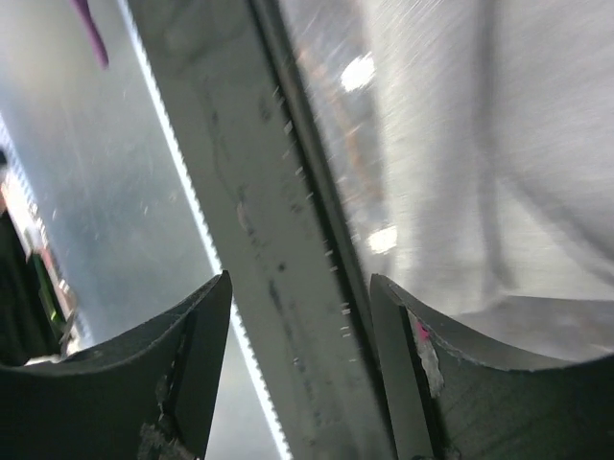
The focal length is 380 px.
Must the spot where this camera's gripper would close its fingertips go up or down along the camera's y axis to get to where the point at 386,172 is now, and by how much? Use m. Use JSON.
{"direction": "up", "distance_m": 0.055}

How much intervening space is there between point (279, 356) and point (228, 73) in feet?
0.750

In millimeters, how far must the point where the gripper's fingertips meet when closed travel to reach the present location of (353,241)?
107

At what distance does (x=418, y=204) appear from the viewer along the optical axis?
21.6 centimetres

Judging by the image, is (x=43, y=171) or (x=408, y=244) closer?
(x=408, y=244)

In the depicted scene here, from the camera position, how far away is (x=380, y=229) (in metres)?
0.235

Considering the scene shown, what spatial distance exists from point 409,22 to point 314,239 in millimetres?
144

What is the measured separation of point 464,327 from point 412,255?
0.455 feet

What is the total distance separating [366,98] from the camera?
8.51 inches

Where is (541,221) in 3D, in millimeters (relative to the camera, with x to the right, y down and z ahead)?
(116, -4, 183)

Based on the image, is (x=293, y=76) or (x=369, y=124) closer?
(x=369, y=124)

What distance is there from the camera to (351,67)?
21.6cm

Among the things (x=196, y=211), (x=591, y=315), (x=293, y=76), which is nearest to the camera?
(x=591, y=315)

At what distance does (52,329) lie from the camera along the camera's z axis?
606 millimetres

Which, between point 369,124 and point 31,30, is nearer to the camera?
point 369,124

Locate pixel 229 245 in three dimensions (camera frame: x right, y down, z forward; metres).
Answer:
(-0.063, 0.012, 0.315)

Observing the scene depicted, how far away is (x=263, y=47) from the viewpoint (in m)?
0.246

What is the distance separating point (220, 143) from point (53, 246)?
401mm

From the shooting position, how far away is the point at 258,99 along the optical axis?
25.9 centimetres

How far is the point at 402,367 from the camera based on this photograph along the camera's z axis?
10.3 cm

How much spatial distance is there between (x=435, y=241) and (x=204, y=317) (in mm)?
152

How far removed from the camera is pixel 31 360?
2.433 ft

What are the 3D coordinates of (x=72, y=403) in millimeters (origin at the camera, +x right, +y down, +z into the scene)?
(-31, 23, 49)

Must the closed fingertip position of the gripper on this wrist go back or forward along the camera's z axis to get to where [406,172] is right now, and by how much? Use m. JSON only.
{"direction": "forward", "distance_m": 0.066}

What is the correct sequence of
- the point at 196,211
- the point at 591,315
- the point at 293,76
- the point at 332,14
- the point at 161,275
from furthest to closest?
the point at 161,275 > the point at 196,211 > the point at 293,76 > the point at 332,14 > the point at 591,315

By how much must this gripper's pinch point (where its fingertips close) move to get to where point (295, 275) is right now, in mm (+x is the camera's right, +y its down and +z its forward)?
(-6, 13, 136)

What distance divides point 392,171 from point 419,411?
15.5 centimetres
